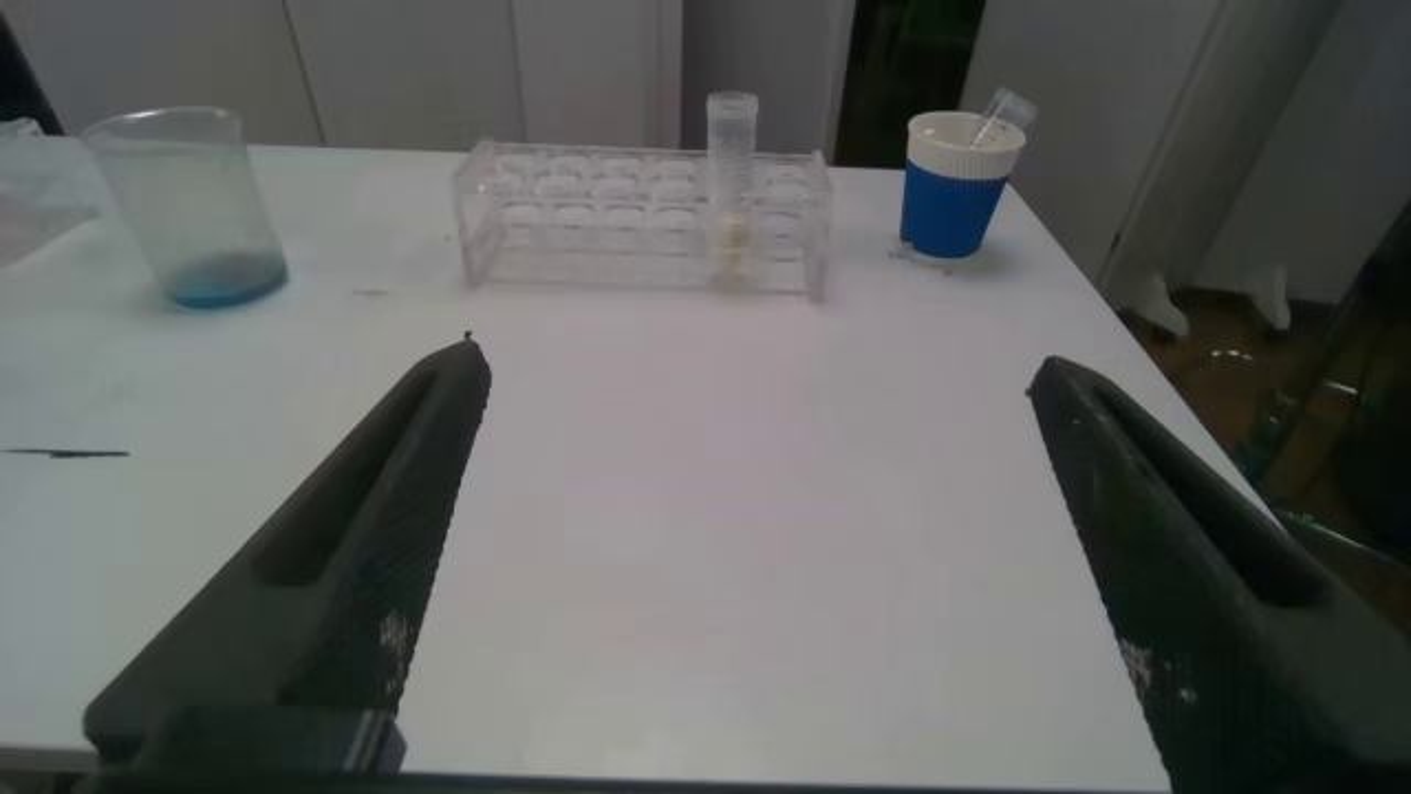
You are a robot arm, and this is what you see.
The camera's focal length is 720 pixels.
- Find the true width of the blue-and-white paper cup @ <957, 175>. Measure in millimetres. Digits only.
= 64
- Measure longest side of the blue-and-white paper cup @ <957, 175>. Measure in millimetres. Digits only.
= 103
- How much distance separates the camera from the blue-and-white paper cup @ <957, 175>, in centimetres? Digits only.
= 47.3
